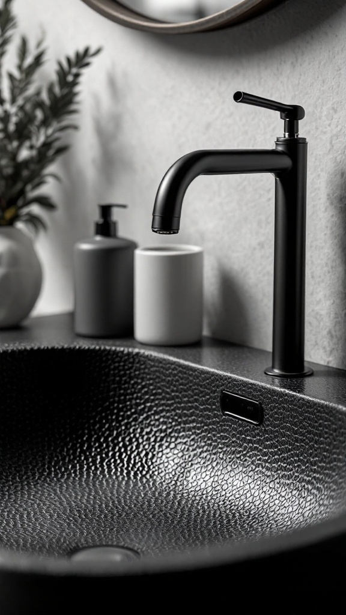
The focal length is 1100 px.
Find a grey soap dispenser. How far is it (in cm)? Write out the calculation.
Position in the image: (104, 281)
Opposite edges: (103, 336), (105, 205)
Size in the image = sqrt((105 - 103)**2 + (336 - 205)**2) = 131 px
Real size ~ 15.9 cm
Distance = focal length * real size / size in the image = 1100 * 15.9 / 131 = 133.5 cm
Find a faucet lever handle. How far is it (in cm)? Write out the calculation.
Position in the image: (275, 106)
Opposite edges: (236, 92), (297, 121)
Size in the image = sqrt((297 - 236)**2 + (121 - 92)**2) = 68 px
Real size ~ 6.8 cm
Distance = focal length * real size / size in the image = 1100 * 6.8 / 68 = 110.0 cm
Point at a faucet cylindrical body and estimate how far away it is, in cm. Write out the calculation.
Position in the image: (289, 263)
Opposite edges: (288, 376), (293, 139)
Size in the image = sqrt((293 - 288)**2 + (376 - 139)**2) = 237 px
Real size ~ 24.3 cm
Distance = focal length * real size / size in the image = 1100 * 24.3 / 237 = 112.8 cm
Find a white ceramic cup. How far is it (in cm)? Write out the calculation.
Position in the image: (169, 295)
Opposite edges: (166, 345), (170, 245)
Size in the image = sqrt((170 - 166)**2 + (345 - 245)**2) = 100 px
Real size ~ 11.5 cm
Distance = focal length * real size / size in the image = 1100 * 11.5 / 100 = 126.5 cm
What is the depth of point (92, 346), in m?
1.29
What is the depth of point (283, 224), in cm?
113.1
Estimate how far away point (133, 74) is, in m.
1.40
